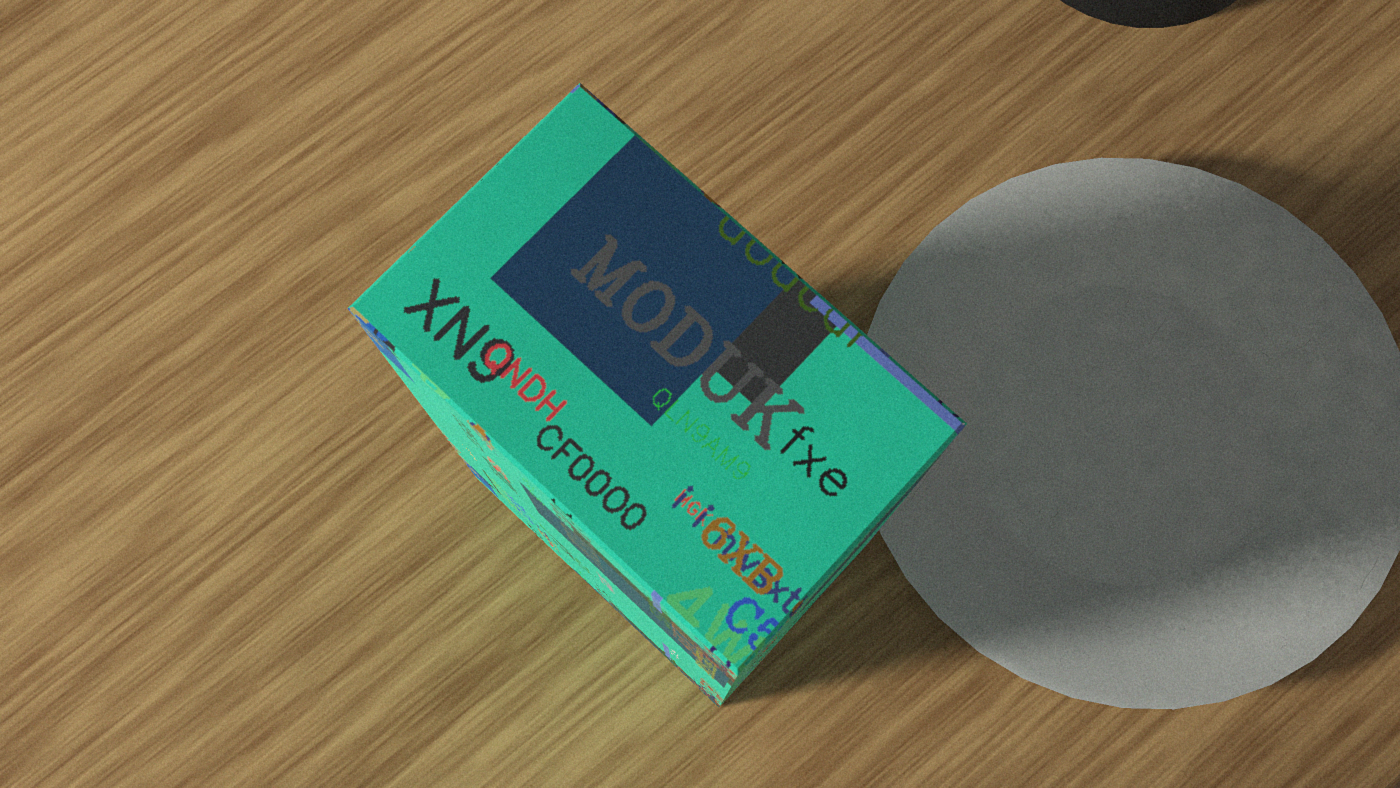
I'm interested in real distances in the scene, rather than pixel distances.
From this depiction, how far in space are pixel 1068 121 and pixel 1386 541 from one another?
14.9 centimetres

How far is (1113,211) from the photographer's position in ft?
1.434

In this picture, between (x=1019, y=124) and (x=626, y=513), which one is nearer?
(x=626, y=513)

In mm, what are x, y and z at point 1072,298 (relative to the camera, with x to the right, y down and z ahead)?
(107, -27, 441)

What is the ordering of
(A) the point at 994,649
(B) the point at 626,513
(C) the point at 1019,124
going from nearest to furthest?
1. (B) the point at 626,513
2. (A) the point at 994,649
3. (C) the point at 1019,124

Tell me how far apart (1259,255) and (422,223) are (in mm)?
241

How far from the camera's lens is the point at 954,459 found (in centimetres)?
42.7

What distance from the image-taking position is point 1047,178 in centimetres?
43.4

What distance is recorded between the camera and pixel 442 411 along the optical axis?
298 millimetres

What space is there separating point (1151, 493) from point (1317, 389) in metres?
0.055

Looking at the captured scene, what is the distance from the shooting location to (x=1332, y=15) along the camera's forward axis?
46.6cm

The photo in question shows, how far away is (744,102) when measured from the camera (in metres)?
0.458

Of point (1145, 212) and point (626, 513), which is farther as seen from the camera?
point (1145, 212)

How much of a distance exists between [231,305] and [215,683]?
10.8cm

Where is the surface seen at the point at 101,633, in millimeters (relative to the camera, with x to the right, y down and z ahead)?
(-164, 66, 421)

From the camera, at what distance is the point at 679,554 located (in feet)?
0.847

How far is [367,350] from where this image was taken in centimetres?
44.0
